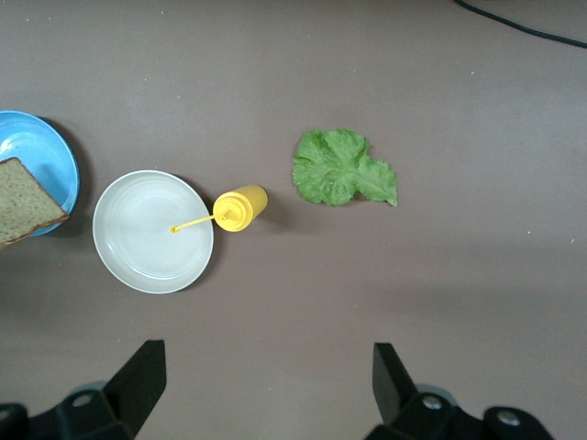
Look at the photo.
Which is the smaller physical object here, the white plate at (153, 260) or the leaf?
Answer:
leaf
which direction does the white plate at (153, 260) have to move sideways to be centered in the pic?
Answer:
right
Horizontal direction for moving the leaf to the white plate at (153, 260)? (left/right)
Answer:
left
